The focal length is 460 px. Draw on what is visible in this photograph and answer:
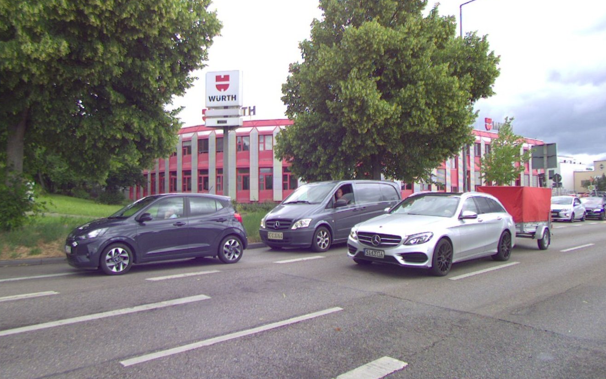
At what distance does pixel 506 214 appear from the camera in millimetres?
10643

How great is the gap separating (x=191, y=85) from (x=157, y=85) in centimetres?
114

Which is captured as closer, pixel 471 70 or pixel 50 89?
pixel 50 89

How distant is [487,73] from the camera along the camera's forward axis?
19.7 meters

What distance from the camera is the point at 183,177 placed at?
43.4 metres

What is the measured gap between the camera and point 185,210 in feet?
29.4

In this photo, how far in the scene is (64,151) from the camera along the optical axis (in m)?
11.8

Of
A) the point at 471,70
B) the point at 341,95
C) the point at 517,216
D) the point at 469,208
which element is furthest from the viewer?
the point at 471,70

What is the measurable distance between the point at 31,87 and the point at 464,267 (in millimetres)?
9895

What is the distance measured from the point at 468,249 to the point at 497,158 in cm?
2384

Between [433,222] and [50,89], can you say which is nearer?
[433,222]

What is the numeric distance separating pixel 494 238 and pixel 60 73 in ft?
31.3

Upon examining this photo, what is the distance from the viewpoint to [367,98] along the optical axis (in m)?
16.4

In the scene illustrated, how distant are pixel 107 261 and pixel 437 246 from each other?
5.81 meters

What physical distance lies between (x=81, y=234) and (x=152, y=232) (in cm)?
130

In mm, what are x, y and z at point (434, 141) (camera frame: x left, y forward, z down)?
(-6165, 22633, -2221)

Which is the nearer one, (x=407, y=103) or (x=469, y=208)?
(x=469, y=208)

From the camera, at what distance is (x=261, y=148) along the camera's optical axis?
4505cm

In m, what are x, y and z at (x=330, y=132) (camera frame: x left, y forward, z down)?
(-1.11, 19.22, -2.28)

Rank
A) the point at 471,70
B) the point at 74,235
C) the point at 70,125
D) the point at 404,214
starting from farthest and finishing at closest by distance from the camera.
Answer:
the point at 471,70 → the point at 70,125 → the point at 404,214 → the point at 74,235

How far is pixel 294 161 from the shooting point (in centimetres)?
2162

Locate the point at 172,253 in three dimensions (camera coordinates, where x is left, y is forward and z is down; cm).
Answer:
(253, 860, 120)

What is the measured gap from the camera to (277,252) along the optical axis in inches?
444
